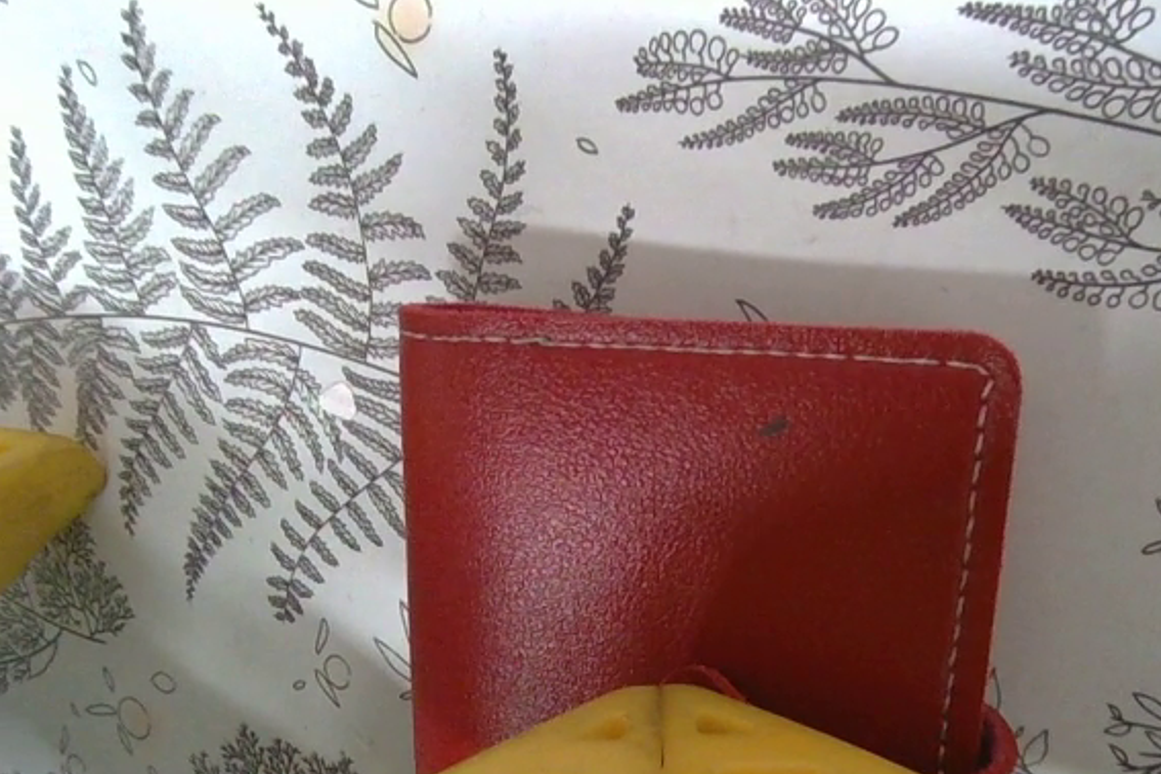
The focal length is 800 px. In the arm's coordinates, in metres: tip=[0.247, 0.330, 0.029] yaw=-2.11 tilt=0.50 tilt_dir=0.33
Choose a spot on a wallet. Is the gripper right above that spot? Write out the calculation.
Wallet: at (752, 506)
Where the gripper would land: (709, 662)
Error right in the picture ≈ 0.010 m
Error up in the picture ≈ 0.027 m
Picture right, in the arm's axes = (cos(yaw), sin(yaw)) = (cos(-2.11), sin(-2.11)) = (-0.513, -0.858)
Picture up, in the arm's axes = (-sin(yaw), cos(yaw)) = (0.858, -0.513)
Move = error right * picture right + error up * picture up = 0.010 * (-0.513, -0.858) + 0.027 * (0.858, -0.513) = (0.018, -0.022) m
New position = tip + move = (0.247, 0.330) + (0.018, -0.022) = (0.265, 0.308) m
Length of the move = sqrt(0.018^2 + (-0.022)^2) = 0.028 m
Lined up (within 0.02 m)? 0.028 >= 0.02, so no
